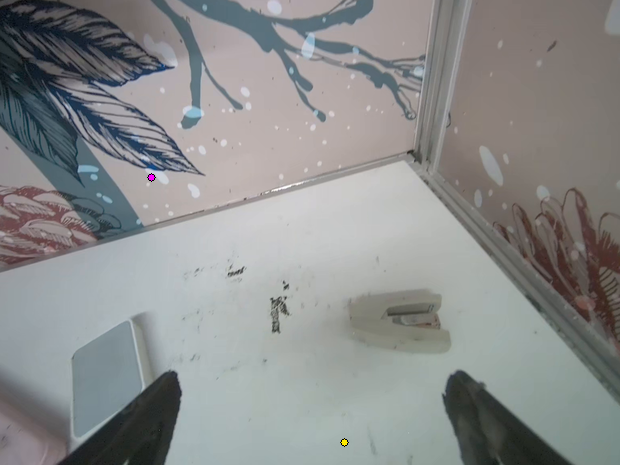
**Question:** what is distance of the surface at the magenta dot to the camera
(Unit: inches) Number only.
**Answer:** 18.6

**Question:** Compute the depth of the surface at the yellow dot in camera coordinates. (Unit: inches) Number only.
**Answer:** 9.7

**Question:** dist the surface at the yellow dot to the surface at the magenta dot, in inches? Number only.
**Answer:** 18.3

